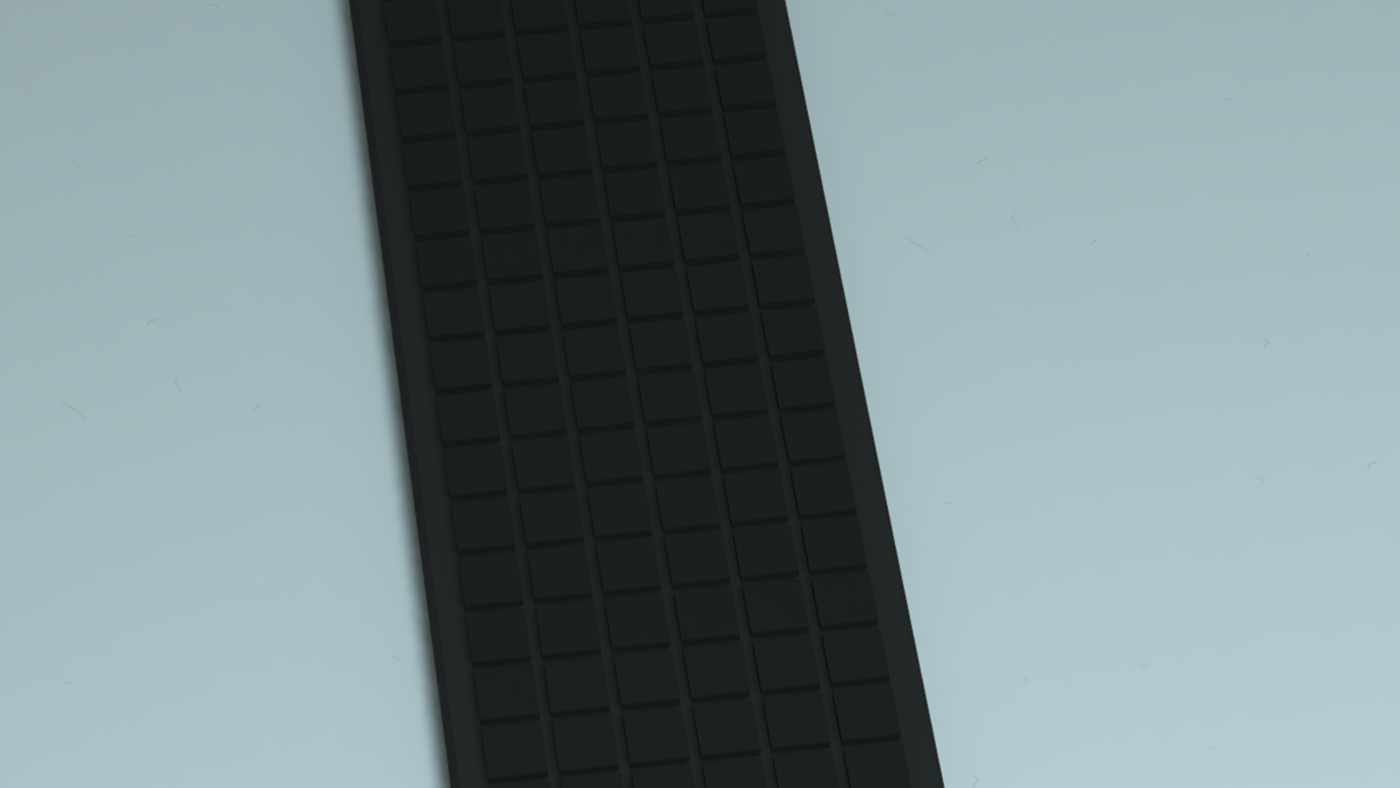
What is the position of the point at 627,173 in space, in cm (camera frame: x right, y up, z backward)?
(-2.1, 6.4, -146.2)

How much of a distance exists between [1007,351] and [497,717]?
0.201 m

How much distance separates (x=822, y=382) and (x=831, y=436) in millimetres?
19

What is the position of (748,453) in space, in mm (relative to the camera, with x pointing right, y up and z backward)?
(14, -17, -1399)

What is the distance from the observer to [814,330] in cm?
142.6

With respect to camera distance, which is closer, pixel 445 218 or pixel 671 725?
pixel 671 725

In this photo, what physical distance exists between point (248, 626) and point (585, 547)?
95mm

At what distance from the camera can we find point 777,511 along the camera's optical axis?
1.386m

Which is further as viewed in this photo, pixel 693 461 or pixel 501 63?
pixel 501 63

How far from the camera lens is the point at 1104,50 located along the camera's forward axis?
1.517 meters

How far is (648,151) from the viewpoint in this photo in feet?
4.814

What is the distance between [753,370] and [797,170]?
7.9cm

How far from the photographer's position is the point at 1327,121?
1501mm

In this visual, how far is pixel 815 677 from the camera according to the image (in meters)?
1.352

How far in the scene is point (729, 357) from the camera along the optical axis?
1.420m

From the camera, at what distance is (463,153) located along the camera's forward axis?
1.470 meters

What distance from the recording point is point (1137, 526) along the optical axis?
1.406 m

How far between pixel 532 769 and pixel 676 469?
0.108 meters

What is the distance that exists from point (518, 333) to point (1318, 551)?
0.234m

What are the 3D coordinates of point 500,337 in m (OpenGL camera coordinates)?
(-0.057, 0.016, -1.423)

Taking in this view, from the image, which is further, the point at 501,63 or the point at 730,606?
the point at 501,63
